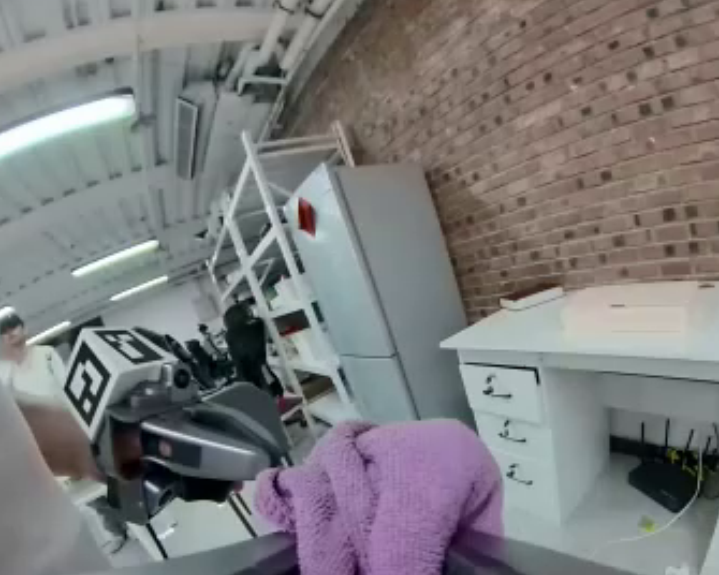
Please identify which of the surface at 537,305 and the surface at 256,382 is nearest the camera.
Answer:
surface at 537,305
What distance is the surface at 428,110 from the camera at in cm? Roughly is fine.
Answer:
161
What distance separates the surface at 387,241 from the camera in cm? Roughly is fine.
Answer:
149
From where this photo was taken, how far away is the surface at 642,494 in cm? Roughly is fine.
Answer:
84
